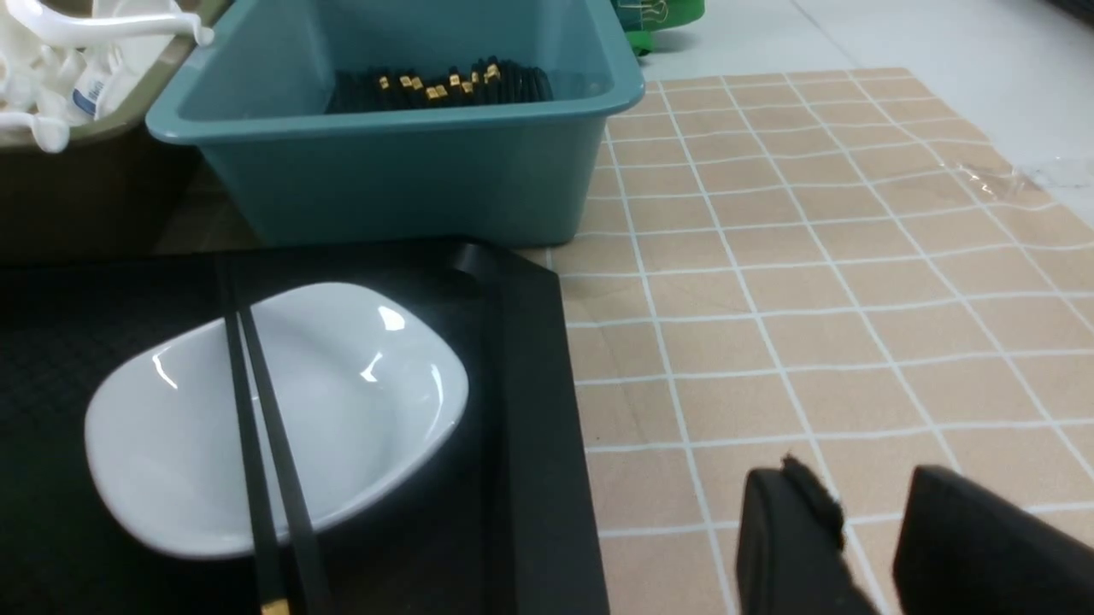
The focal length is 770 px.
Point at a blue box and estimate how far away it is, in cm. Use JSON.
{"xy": [385, 178], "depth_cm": 38.0}
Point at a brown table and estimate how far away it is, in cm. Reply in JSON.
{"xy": [812, 257], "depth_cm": 42.5}
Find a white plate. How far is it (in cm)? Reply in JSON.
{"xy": [360, 401], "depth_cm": 33.0}
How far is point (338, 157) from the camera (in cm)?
36.5
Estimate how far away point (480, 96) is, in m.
0.570
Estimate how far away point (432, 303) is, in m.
0.395
